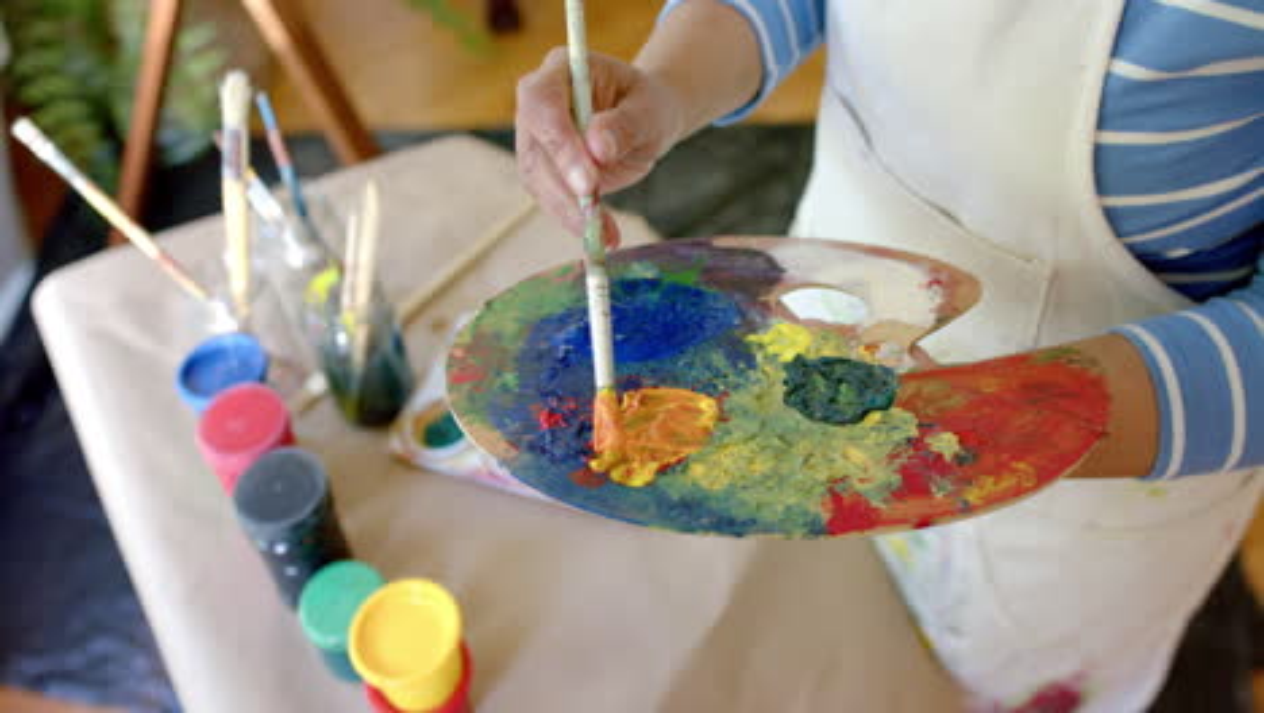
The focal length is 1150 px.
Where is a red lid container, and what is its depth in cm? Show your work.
Pixel: (241, 430)
Opposite edges: (212, 468), (274, 392)
Size in pixels = sqrt((274 - 212)**2 + (468 - 392)**2) = 98 px
Actual size ~ 7.0 cm
Depth = focal length * actual size / size in pixels = 1150 * 7.0 / 98 = 82.1 cm
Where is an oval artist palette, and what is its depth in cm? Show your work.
Pixel: (746, 379)
Opposite edges: (449, 368), (1103, 417)
Size in pixels = sqrt((1103 - 449)**2 + (417 - 368)**2) = 656 px
Actual size ~ 37.1 cm
Depth = focal length * actual size / size in pixels = 1150 * 37.1 / 656 = 65.0 cm
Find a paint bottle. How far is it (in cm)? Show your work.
Pixel: (290, 517)
Opposite edges: (274, 452), (295, 603)
Size in pixels = sqrt((295 - 274)**2 + (603 - 452)**2) = 152 px
Actual size ~ 10.1 cm
Depth = focal length * actual size / size in pixels = 1150 * 10.1 / 152 = 76.4 cm
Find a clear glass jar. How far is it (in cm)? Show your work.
Pixel: (365, 360)
Opposite edges: (338, 290), (382, 425)
Size in pixels = sqrt((382 - 338)**2 + (425 - 290)**2) = 142 px
Actual size ~ 10.9 cm
Depth = focal length * actual size / size in pixels = 1150 * 10.9 / 142 = 88.3 cm
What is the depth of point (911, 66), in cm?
75.2
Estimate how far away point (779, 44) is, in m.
0.843
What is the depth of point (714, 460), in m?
0.630
